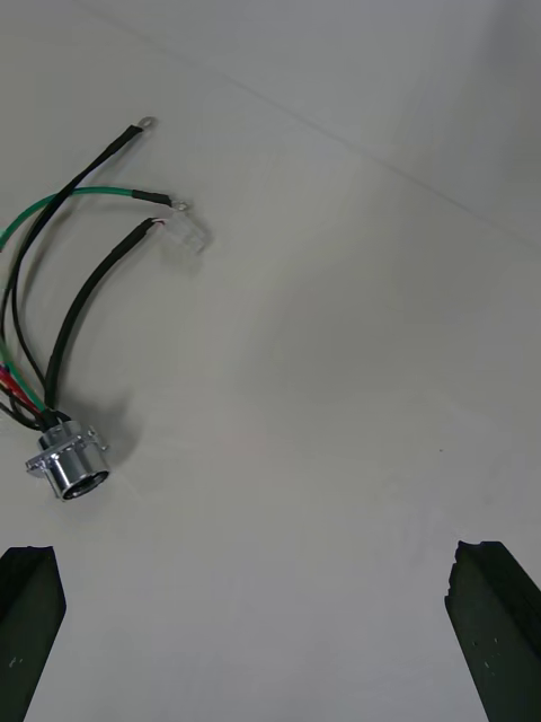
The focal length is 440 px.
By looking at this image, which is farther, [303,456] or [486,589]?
[303,456]

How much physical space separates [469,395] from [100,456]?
0.181 meters

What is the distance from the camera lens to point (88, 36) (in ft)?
0.692

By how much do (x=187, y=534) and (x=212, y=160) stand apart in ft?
0.611

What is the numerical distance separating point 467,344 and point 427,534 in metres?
0.099

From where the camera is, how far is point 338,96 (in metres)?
0.214

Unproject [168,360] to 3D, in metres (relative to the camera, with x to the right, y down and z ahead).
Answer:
(-0.048, 0.001, 0.219)

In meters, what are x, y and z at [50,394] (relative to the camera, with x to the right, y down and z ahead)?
(-0.106, 0.017, 0.214)

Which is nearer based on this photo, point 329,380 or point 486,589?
point 486,589

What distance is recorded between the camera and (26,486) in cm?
21.9

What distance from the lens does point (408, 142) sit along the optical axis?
21.4 cm

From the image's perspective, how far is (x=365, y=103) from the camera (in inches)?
8.41

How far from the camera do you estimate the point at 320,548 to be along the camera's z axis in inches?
8.85

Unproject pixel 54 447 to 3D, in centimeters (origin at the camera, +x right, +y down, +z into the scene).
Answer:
(-9.4, 3.9, 19.5)

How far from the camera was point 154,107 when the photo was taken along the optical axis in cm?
21.3

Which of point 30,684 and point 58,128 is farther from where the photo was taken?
point 58,128

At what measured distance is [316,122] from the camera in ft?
0.707

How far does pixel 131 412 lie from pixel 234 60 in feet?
0.590

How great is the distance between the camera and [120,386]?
0.219 metres

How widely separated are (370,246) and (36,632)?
197 mm

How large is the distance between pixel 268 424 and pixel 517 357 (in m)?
0.130
